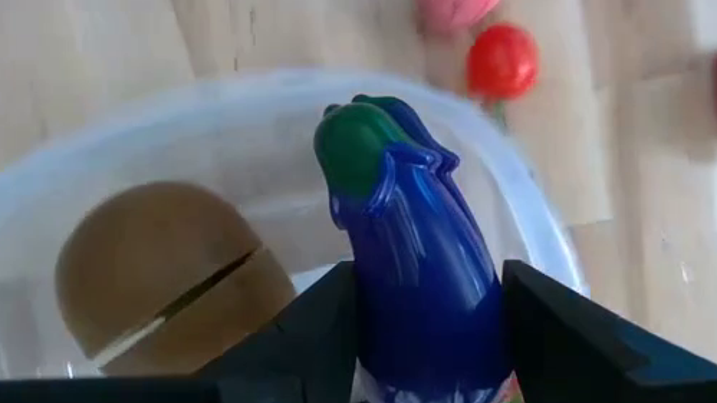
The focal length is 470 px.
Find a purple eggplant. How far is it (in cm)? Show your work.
Position in the image: (411, 271)
Edges: (357, 273), (486, 246)
Size in pixels = √((486 − 357)² + (273 − 246)²) = 132 px
Real size ≈ 2.6 cm
Depth = focal length × real size ÷ size in pixels = 470 × 2.6 ÷ 132 = 9.3 cm
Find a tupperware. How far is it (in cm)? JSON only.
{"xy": [25, 230], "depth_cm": 15.0}
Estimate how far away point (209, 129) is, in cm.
15.6
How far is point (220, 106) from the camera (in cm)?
15.6
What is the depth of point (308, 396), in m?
0.062
